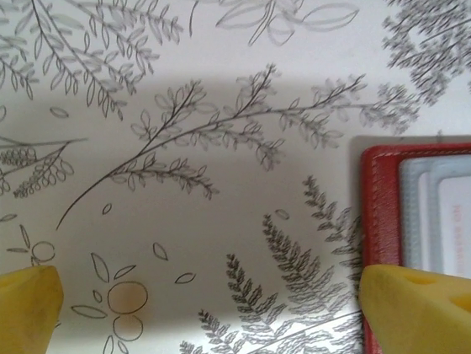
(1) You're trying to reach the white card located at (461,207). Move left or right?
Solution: right
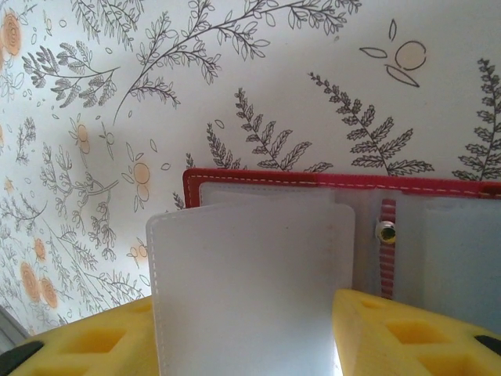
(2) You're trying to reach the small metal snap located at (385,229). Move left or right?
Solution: right
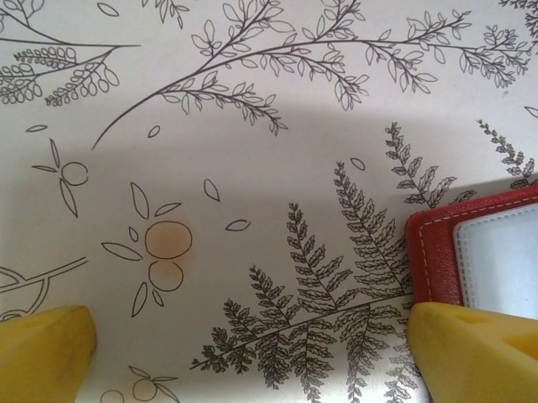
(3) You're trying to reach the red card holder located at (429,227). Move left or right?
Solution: right
